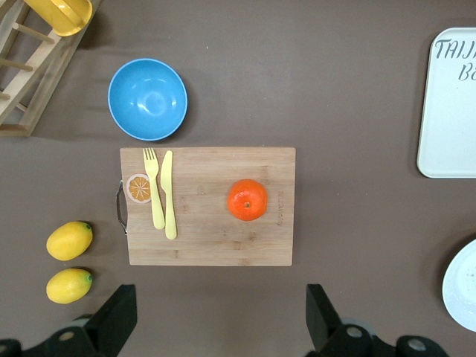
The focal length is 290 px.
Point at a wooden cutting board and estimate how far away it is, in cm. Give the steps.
Location: (209, 206)
Edges: (126, 207), (294, 207)
Size in pixels = 294 - 126 = 168 px
True size ≈ 32.5 cm
Distance = focal length * true size / size in pixels = 290 * 32.5 / 168 = 56.1 cm
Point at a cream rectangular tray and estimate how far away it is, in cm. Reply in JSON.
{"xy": [448, 103], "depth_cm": 52.7}
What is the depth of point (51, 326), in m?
0.625
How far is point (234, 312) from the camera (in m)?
0.613
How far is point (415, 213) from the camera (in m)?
0.569
